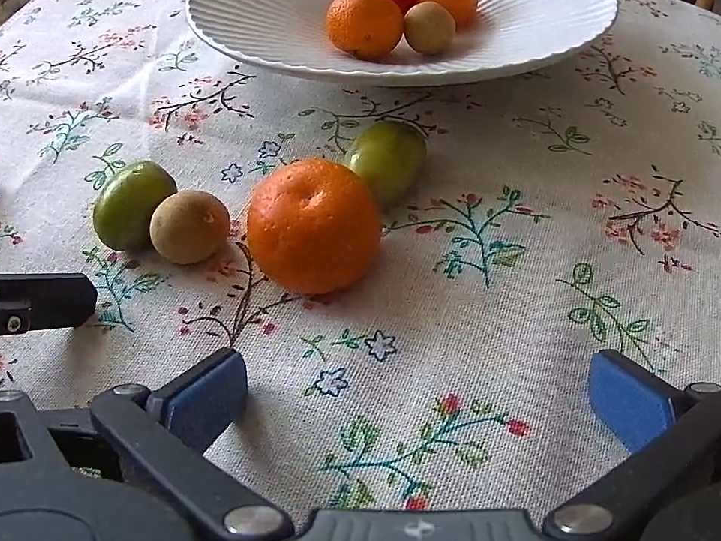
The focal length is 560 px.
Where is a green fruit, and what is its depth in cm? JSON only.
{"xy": [127, 202], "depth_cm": 17.2}
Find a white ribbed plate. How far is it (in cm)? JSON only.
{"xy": [261, 3], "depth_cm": 26.2}
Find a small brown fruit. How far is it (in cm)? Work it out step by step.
Position in the image: (190, 223)
Edges: (190, 190), (190, 264)
Span in the image = 264 - 190 = 74 px
Actual span ≈ 2.4 cm
Distance from the camera = focal length × actual span / span in the image = 560 × 2.4 / 74 = 18.2 cm
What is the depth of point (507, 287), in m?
0.170
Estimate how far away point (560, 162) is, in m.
0.214
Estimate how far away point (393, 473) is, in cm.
12.9
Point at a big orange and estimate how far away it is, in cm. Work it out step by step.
Position in the image: (310, 216)
Edges: (249, 248), (376, 206)
Span in the image = √((376 - 249)² + (248 - 206)²) = 134 px
Actual span ≈ 3.9 cm
Distance from the camera = focal length × actual span / span in the image = 560 × 3.9 / 134 = 16.3 cm
